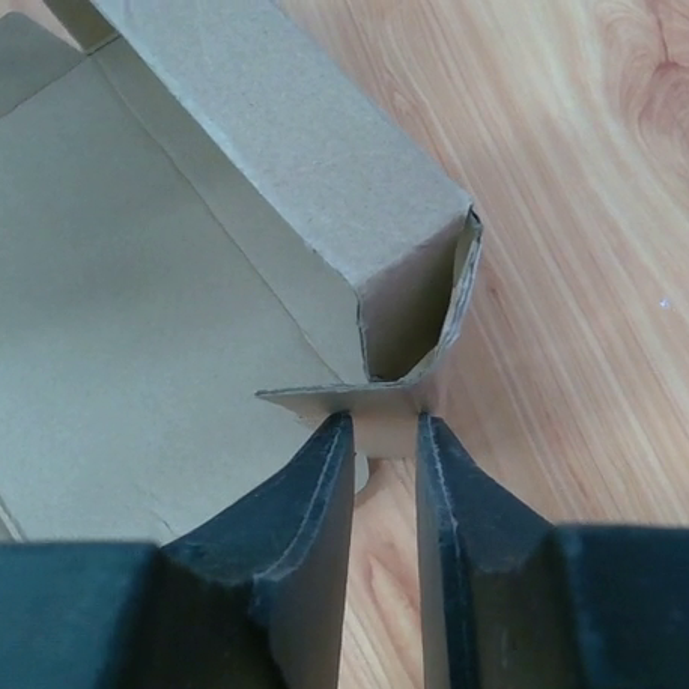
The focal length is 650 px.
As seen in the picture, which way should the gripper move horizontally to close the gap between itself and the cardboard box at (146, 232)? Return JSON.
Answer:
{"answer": "left"}
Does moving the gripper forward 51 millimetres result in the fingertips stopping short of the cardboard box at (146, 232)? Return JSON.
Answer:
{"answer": true}
